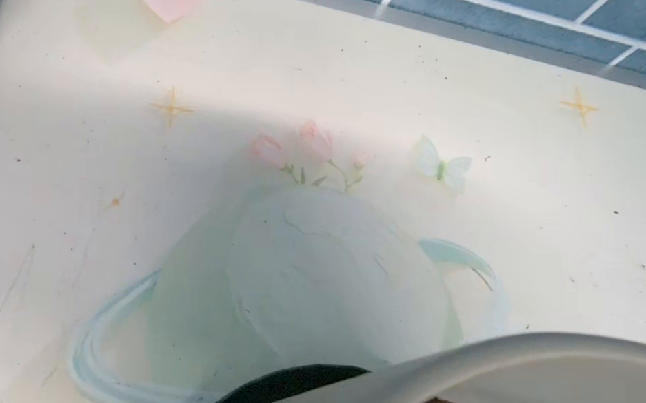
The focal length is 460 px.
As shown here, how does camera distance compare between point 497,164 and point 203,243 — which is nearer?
point 203,243

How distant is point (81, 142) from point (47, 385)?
0.139m

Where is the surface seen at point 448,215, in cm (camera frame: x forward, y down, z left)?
(35.8, 1.1, -8.1)

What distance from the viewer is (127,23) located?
1.035 ft

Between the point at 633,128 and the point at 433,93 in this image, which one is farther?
the point at 633,128

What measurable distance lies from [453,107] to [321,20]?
11.9 centimetres

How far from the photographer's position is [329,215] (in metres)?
0.319

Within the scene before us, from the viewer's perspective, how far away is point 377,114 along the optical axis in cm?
37.0

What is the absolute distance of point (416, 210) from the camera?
1.145ft

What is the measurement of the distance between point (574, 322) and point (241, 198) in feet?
0.780

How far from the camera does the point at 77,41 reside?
0.967 feet

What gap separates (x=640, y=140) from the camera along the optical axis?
46.6cm

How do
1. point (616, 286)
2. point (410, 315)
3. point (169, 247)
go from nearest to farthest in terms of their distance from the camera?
point (169, 247)
point (410, 315)
point (616, 286)

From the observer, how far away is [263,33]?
35.8 centimetres

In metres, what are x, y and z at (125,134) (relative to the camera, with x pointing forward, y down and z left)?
(0.282, -0.041, 0.127)

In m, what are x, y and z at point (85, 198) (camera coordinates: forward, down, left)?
(0.255, -0.003, 0.142)

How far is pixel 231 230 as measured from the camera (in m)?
0.286

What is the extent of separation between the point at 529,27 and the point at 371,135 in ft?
0.652

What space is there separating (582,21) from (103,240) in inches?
16.83

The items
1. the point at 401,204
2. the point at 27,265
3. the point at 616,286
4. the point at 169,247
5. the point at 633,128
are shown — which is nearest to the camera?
the point at 27,265

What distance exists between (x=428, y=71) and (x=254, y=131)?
0.517 ft

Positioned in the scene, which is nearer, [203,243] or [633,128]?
[203,243]

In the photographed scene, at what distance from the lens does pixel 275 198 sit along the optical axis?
0.308 m
